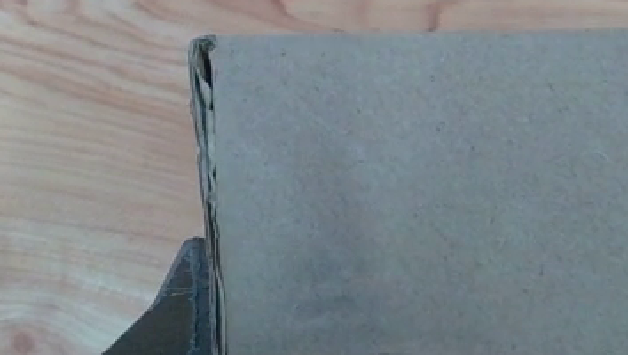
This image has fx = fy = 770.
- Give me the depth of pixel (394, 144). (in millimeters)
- Roughly 97 mm.
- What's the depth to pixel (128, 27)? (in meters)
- The camera is 0.202 m from pixel (128, 27).
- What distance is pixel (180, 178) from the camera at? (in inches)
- 7.6 in, roughly.
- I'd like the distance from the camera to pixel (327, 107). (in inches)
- The depth is 3.9 in.
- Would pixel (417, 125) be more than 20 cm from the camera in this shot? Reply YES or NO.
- NO
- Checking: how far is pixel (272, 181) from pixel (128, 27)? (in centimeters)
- About 12.2 cm apart.
